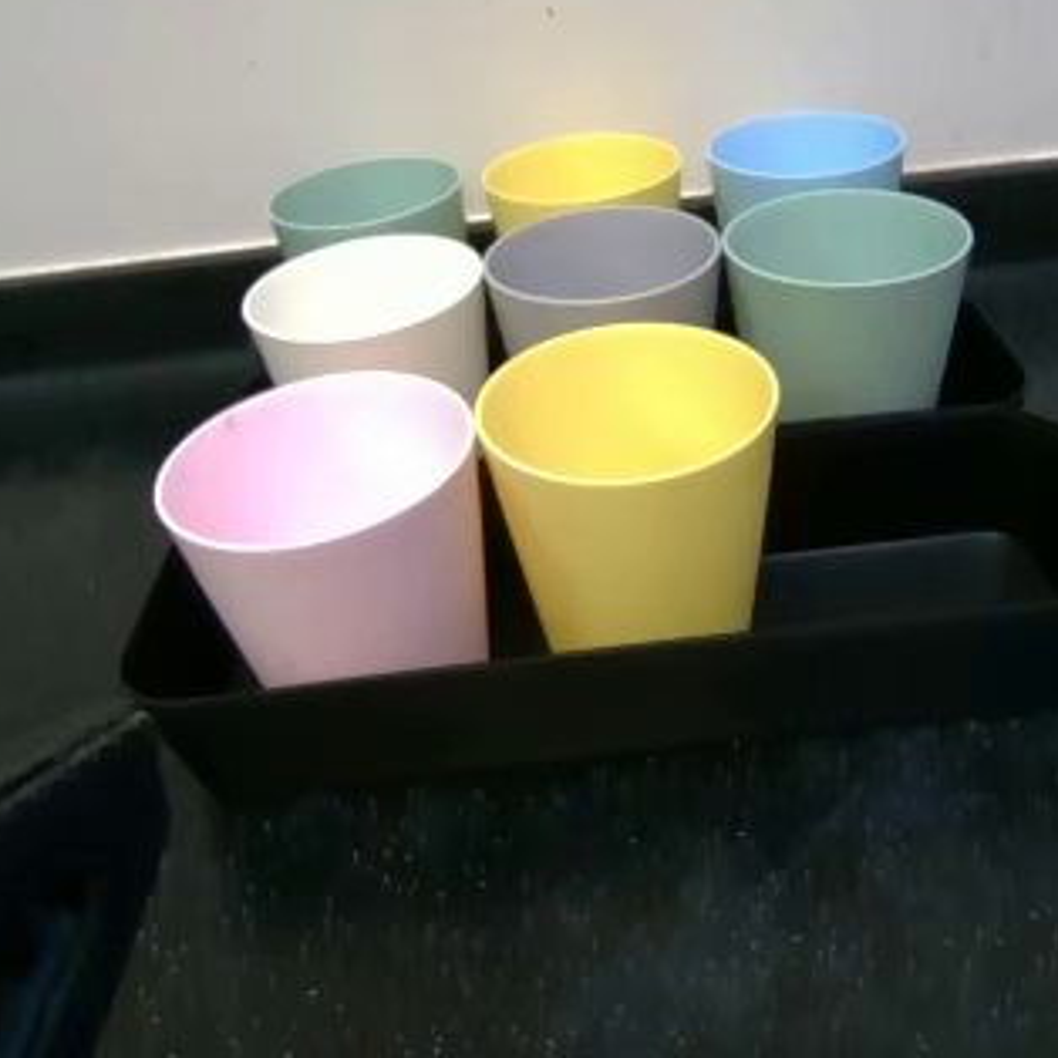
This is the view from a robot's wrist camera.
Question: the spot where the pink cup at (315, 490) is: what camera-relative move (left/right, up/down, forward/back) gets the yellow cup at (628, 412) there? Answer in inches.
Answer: Left: 3.2 inches, down: 0.8 inches, back: 0.3 inches.

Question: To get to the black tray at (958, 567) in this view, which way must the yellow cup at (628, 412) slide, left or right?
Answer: Right.

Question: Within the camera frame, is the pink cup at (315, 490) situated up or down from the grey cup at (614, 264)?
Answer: Down.

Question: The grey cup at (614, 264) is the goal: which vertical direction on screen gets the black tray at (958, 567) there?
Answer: Up.

